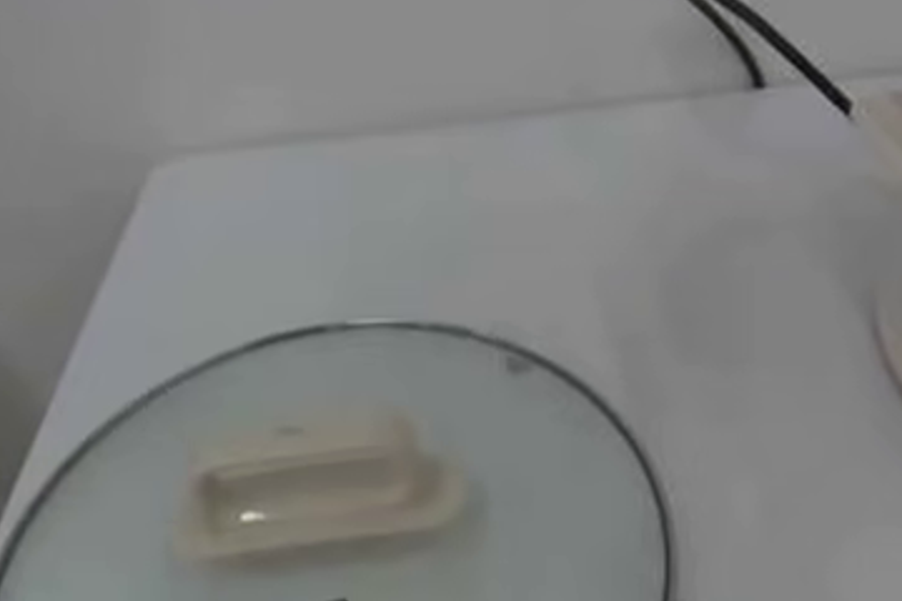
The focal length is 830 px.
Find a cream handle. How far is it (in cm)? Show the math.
Position in the image: (321, 484)
Opposite edges: (183, 504), (453, 466)
Span in pixels = √((453 − 183)² + (504 − 466)²) = 273 px
Physical span ≈ 10.5 cm
Depth = focal length × physical span ÷ span in pixels = 830 × 10.5 ÷ 273 = 31.9 cm
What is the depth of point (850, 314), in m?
0.424
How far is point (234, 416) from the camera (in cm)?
39.9
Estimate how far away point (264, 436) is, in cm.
30.6
